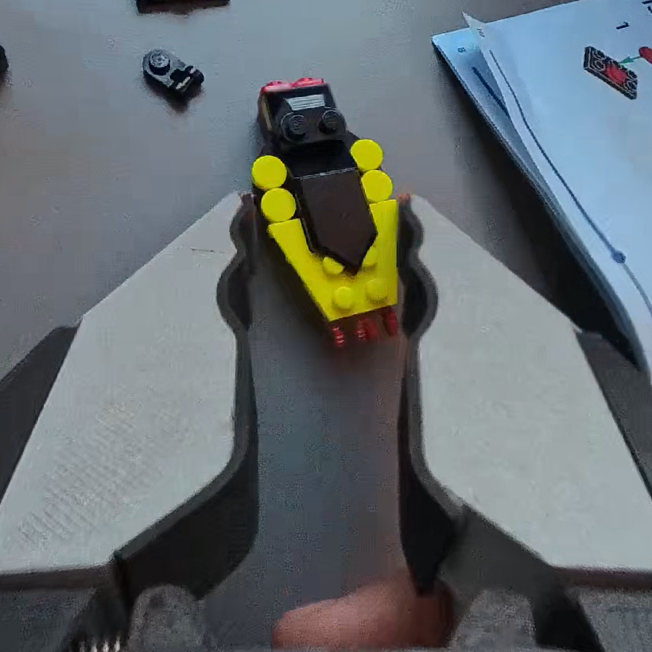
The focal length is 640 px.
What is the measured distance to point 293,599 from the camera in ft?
0.468

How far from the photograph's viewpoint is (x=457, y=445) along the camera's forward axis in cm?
7.8

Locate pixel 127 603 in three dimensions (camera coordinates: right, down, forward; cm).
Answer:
(-2.0, 2.7, 6.8)

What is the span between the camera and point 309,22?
0.165 metres

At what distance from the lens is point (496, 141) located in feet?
0.564

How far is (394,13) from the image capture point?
0.562ft

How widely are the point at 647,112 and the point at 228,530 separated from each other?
15.8 centimetres

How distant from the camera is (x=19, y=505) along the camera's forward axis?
2.81 inches

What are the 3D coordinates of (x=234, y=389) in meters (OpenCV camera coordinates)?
(-0.012, 0.008, 0.085)

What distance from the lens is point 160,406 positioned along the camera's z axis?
0.272 feet

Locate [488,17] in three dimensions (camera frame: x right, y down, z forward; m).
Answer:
(0.047, -0.091, 0.178)

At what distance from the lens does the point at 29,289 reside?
0.140 meters

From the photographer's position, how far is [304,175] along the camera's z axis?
0.141 m
